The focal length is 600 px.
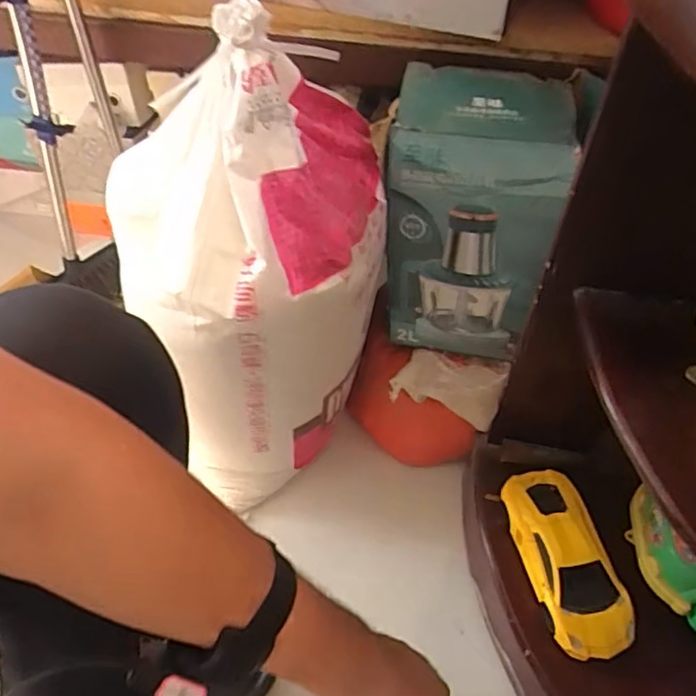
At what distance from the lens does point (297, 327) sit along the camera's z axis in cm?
56.4

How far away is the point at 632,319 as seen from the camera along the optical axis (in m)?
0.51

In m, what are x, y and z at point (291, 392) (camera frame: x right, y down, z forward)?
(-0.062, 0.049, 0.657)

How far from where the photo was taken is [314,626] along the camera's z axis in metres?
0.38

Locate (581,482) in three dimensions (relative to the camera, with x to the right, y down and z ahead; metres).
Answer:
(0.264, 0.151, 0.680)

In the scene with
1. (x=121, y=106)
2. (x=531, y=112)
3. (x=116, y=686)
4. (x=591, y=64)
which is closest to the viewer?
(x=116, y=686)

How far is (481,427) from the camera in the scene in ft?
2.33

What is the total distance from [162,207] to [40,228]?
31.34 inches

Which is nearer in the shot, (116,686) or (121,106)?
(116,686)

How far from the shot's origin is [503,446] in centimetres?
72.7

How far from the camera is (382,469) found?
839 mm

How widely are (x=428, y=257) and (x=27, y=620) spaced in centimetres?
49.9

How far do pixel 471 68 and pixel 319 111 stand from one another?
21.0 centimetres

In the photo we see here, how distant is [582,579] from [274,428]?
364 mm

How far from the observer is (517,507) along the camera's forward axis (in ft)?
2.16

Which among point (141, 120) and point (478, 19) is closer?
point (478, 19)

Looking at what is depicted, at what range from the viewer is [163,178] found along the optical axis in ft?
1.83

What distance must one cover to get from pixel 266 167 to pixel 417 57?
12.23 inches

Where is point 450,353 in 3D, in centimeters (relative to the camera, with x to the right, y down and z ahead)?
(12.7, 0.6, 74.6)

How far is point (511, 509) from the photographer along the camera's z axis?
0.66 m

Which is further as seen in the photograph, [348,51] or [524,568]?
[348,51]

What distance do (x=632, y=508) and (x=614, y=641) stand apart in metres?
0.14

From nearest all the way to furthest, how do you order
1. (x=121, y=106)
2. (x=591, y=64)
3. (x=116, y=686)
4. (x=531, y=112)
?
(x=116, y=686) < (x=531, y=112) < (x=591, y=64) < (x=121, y=106)
